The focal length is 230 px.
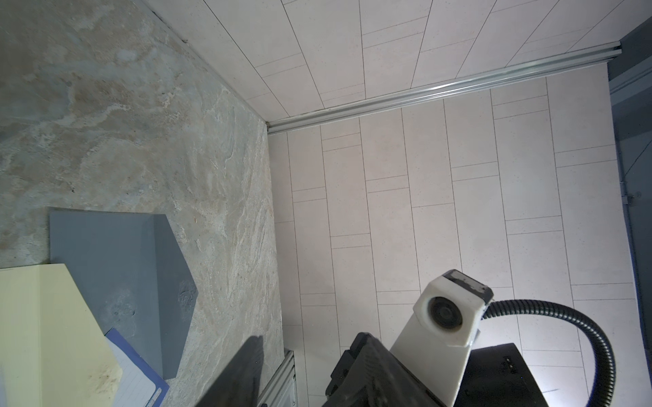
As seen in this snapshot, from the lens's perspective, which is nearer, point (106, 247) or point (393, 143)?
point (106, 247)

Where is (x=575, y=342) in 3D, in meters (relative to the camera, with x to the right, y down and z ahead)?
(0.690, 0.309, 0.599)

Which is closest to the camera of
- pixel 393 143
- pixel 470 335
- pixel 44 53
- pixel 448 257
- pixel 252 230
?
pixel 470 335

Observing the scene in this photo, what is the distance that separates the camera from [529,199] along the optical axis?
633 millimetres

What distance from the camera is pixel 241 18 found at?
423 mm

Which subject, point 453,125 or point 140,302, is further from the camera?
point 453,125

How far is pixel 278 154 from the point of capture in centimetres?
81.9

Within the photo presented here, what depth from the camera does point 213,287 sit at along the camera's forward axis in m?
0.441

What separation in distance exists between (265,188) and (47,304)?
0.516 m

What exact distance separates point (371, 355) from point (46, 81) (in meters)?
0.380

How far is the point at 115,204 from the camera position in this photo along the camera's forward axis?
0.286m

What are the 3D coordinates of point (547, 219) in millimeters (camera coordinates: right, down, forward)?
(638, 7, 622)

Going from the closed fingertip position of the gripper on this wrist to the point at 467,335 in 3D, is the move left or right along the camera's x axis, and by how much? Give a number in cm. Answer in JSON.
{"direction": "right", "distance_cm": 9.1}

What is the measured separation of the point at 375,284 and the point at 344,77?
57.4cm

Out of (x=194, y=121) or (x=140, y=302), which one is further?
(x=194, y=121)

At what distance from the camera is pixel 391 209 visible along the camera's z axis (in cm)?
72.2

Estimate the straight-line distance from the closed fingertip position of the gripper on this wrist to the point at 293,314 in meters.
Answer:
0.746

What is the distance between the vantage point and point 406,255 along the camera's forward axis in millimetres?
707

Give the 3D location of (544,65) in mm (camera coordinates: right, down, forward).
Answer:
(610, -376, 606)

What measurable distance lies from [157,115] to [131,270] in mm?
224

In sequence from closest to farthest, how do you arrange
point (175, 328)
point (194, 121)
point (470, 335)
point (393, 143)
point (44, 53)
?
point (470, 335) → point (44, 53) → point (175, 328) → point (194, 121) → point (393, 143)

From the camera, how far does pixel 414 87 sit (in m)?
0.675

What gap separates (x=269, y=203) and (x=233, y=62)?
13.91 inches

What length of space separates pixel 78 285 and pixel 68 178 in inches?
4.27

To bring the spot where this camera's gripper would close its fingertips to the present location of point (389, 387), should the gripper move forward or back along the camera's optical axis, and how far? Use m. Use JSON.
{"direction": "back", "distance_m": 0.023}

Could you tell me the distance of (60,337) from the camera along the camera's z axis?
22.0cm

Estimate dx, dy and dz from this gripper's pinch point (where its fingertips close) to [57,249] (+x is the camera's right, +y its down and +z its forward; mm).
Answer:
(-259, -21, 135)
